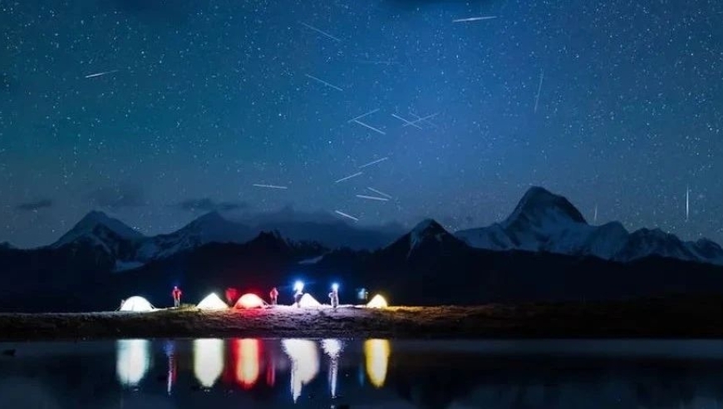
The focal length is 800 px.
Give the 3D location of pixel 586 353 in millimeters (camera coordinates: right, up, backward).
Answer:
(16690, -11075, -59719)

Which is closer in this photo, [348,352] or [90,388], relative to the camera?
[90,388]

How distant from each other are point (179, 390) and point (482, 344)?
142ft

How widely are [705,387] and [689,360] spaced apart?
19100 millimetres

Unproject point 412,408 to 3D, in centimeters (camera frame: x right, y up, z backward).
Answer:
(180, -719, -2834)

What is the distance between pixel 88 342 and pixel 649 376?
50.3 metres

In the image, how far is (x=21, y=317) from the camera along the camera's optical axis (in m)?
78.0

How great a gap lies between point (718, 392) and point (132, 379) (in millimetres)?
25938

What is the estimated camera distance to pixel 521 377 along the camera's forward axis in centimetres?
3938

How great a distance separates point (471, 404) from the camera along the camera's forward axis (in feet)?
97.7

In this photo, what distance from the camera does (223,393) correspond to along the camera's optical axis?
31594 mm

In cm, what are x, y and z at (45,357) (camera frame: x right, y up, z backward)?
(-2161, -1042, -5497)

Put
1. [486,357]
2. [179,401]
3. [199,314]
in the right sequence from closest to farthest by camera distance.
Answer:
[179,401] → [486,357] → [199,314]

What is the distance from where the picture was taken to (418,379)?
3753cm

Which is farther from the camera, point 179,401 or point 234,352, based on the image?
point 234,352

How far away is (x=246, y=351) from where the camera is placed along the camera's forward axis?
56.5 m

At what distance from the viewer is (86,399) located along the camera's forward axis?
101ft

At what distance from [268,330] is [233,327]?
3.52 m

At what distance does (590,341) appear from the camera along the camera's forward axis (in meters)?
79.9

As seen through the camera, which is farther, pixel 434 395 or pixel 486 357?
pixel 486 357

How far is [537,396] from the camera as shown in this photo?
32281 mm

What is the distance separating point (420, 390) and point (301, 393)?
525cm

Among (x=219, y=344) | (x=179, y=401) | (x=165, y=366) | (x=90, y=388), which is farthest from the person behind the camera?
(x=219, y=344)
